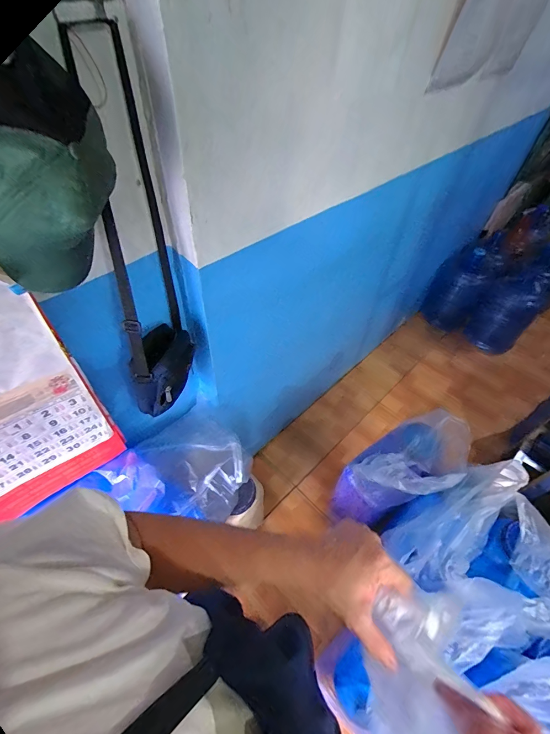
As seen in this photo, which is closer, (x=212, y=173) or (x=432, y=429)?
(x=212, y=173)

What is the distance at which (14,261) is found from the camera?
47.0 cm

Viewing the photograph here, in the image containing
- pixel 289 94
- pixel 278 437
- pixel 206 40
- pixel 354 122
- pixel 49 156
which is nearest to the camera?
pixel 49 156

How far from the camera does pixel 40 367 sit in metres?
0.576

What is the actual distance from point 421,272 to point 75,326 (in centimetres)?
148.0

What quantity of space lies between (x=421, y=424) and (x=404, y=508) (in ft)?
0.840

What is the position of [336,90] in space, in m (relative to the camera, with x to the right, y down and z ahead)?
(0.110, -0.496, 0.611)

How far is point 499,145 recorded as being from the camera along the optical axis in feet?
4.411

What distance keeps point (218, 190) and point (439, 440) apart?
87.7 cm

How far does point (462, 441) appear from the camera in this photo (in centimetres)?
96.3

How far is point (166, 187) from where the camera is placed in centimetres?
55.1

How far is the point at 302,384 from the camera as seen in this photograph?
131.9cm

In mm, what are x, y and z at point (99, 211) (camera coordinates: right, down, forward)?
(-241, -213, 467)

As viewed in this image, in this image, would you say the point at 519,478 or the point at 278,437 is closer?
the point at 519,478

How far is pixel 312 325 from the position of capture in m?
1.103

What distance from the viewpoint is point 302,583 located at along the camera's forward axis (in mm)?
336

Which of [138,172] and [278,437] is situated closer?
[138,172]

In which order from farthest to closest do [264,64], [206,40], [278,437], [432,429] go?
[278,437] → [432,429] → [264,64] → [206,40]

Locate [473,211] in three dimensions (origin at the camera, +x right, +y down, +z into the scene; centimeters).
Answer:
(94.7, -74.2, 162.2)

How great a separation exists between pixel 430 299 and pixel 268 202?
1.466 metres

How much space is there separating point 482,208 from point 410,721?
2.043m

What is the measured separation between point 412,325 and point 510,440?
0.735 m

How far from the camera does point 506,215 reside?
191.6 cm
